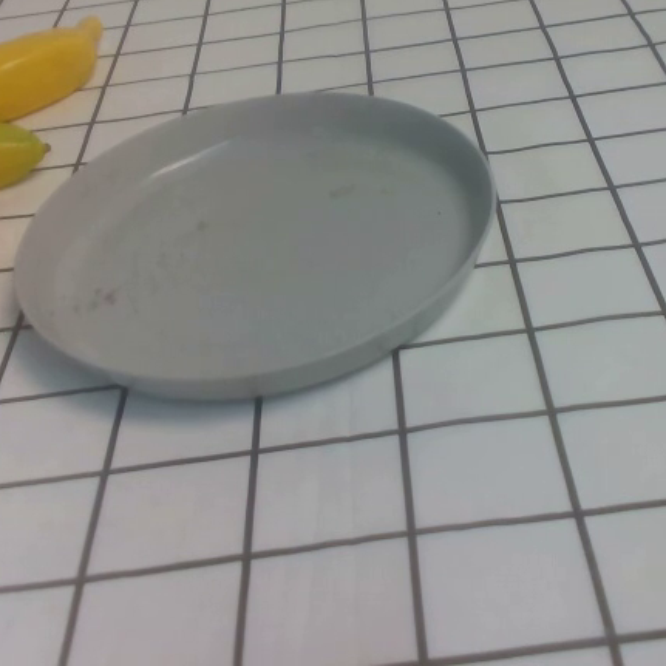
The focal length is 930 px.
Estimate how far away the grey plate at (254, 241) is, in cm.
35.8
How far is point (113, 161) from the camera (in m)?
0.423
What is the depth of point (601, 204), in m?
0.389
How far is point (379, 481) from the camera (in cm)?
29.1
